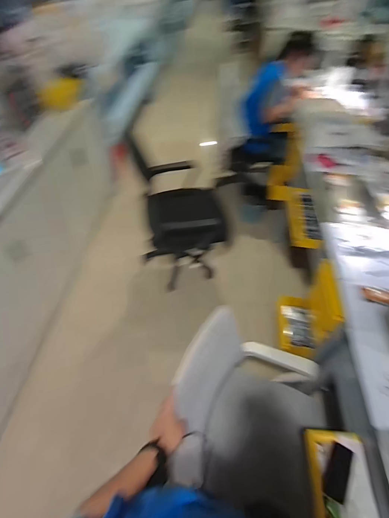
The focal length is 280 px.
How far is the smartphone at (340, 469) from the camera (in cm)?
84.2
